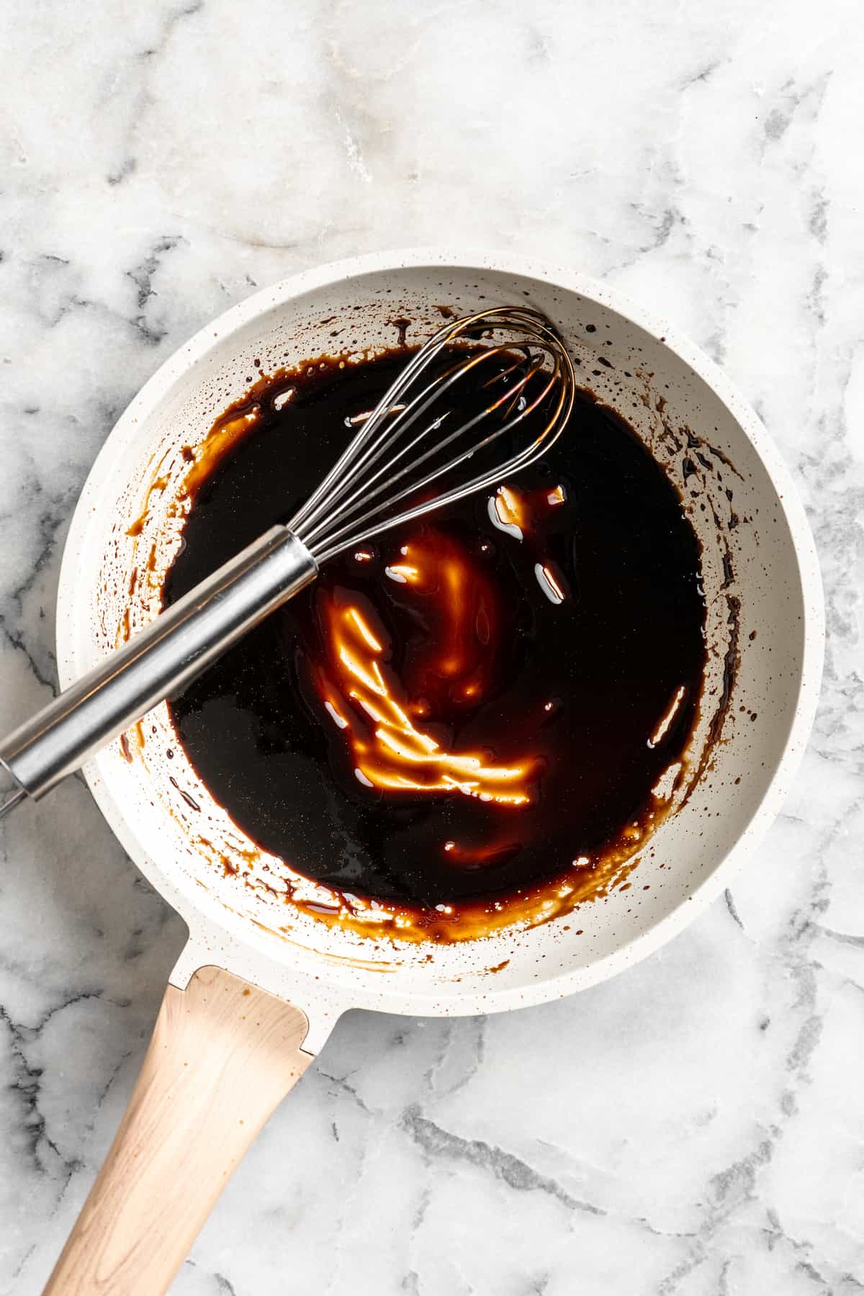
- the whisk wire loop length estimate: 11.1 centimetres.
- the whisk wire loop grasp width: 4.8 centimetres.
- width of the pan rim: 23.9 centimetres.
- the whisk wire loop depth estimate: 50.1 centimetres.
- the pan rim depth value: 46.7 centimetres.
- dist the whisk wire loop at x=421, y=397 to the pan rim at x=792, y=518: 13.0 centimetres.
